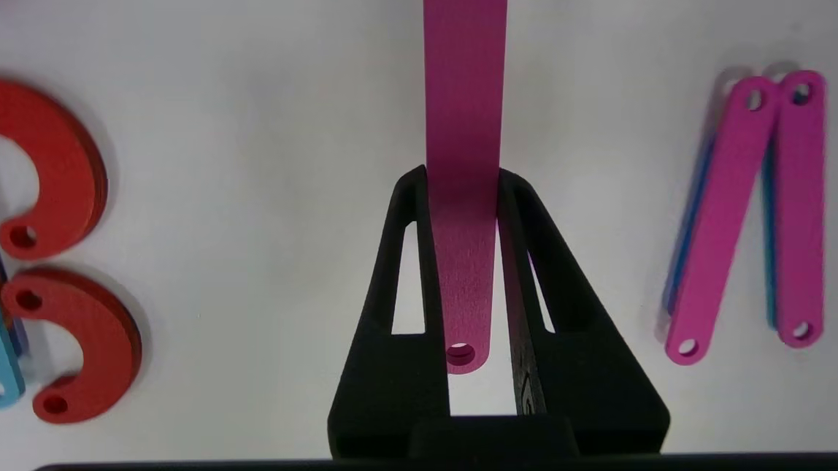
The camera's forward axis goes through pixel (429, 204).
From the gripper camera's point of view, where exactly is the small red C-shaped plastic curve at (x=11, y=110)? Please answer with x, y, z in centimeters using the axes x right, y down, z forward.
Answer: (-15.2, -3.4, 16.9)
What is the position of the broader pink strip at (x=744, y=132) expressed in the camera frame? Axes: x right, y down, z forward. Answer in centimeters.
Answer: (12.8, -2.9, 18.9)
